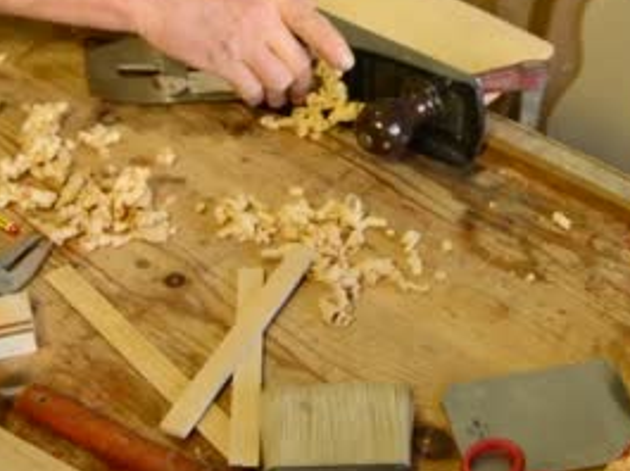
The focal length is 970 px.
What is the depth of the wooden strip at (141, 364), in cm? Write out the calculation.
Endpoints: (52, 267), (226, 436)
True size ≈ 22.3 cm
Apparent size = √((226 − 52)² + (436 − 267)²) = 243 px
Distance = focal length × true size / apparent size = 970 × 22.3 / 243 = 89.0 cm
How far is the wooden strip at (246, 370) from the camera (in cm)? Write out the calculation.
Endpoints: (249, 267), (242, 467)
True size ≈ 17.1 cm
Apparent size = √((249 − 242)² + (467 − 267)²) = 200 px
Distance = focal length × true size / apparent size = 970 × 17.1 / 200 = 82.9 cm
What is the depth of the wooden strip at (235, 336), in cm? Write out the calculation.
Endpoints: (308, 247), (169, 434)
True size ≈ 21.2 cm
Apparent size = √((308 − 169)² + (434 − 247)²) = 233 px
Distance = focal length × true size / apparent size = 970 × 21.2 / 233 = 88.3 cm
